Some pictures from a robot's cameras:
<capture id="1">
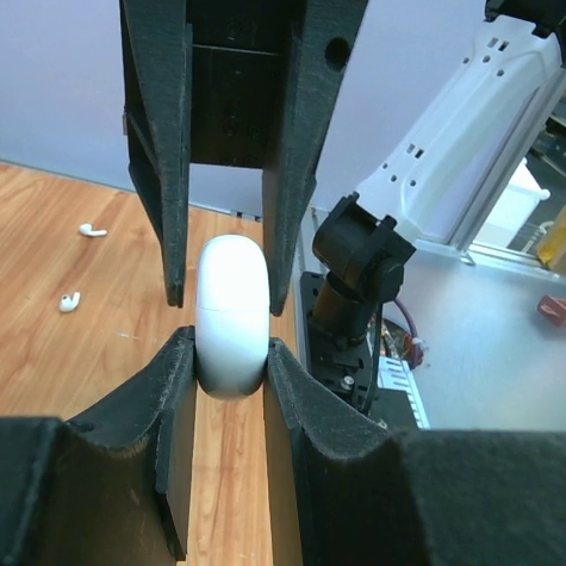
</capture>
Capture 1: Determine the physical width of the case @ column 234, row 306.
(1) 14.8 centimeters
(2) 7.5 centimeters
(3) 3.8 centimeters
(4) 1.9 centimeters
4
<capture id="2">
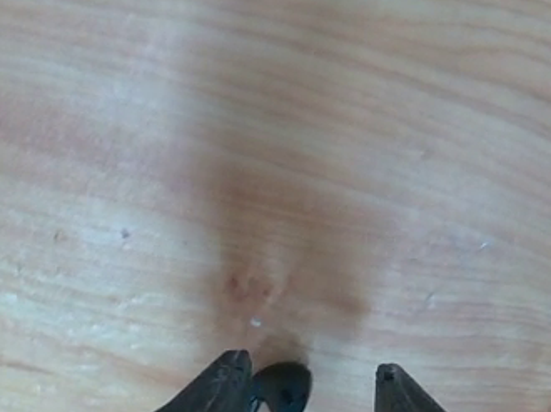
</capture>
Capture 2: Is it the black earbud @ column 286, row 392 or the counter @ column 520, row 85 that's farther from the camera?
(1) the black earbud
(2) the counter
1
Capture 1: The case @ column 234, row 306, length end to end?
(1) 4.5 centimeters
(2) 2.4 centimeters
1
